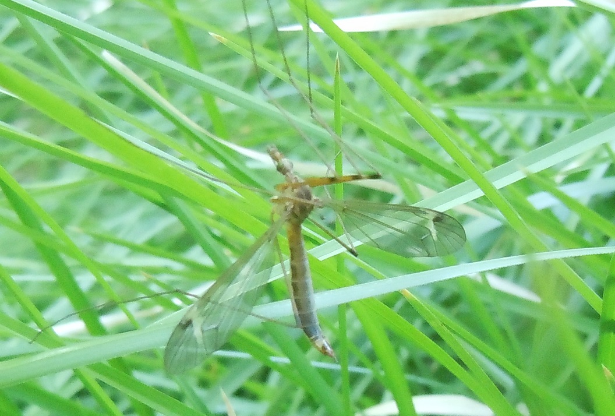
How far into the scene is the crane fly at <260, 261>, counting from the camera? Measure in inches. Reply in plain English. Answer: Measured from the camera, the crane fly at <260, 261> is 2.9in away.
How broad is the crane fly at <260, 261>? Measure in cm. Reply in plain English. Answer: From the image, the width of the crane fly at <260, 261> is estimated at 3.1cm.
